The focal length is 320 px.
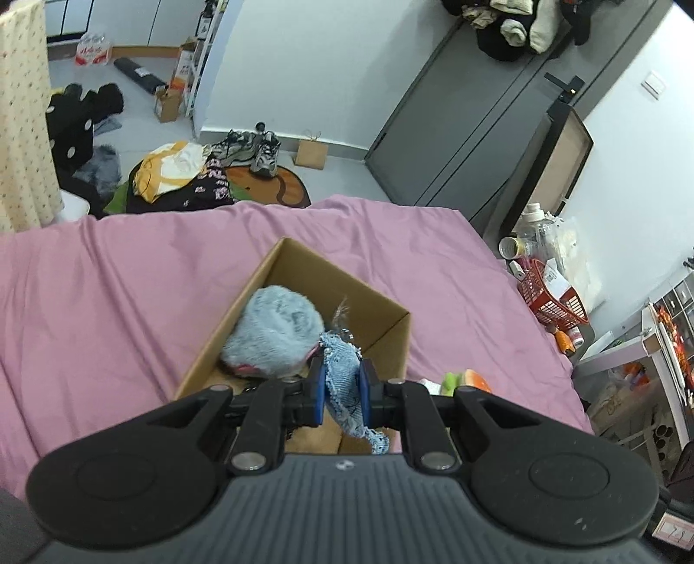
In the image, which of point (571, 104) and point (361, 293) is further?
point (571, 104)

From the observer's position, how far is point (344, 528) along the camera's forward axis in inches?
1.67

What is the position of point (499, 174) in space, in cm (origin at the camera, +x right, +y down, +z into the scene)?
(61.3, -45.0, 110.1)

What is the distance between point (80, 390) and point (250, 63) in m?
1.21

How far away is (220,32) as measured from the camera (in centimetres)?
88.4

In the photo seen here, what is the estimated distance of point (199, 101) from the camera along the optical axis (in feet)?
3.66

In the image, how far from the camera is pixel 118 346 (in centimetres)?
25.4

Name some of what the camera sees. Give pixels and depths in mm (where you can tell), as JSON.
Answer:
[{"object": "open cardboard box", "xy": [304, 269], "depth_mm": 322}, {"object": "hamburger", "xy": [475, 382]}, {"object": "red basket", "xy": [551, 300], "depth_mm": 597}, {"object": "pink bedsheet", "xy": [130, 282], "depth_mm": 286}, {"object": "fluffy grey-blue plush", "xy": [273, 334], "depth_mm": 264}]

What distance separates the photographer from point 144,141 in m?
1.02

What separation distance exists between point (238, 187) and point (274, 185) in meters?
0.16

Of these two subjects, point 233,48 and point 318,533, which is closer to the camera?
point 318,533

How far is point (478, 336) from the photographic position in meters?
0.49

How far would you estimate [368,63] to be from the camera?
3.782 feet

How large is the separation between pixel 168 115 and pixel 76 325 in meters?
1.30

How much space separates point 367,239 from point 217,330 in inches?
12.65

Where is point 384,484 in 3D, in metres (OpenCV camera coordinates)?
(0.008, 0.037, 0.053)

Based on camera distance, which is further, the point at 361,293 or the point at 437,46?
the point at 437,46

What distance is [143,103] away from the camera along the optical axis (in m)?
1.14
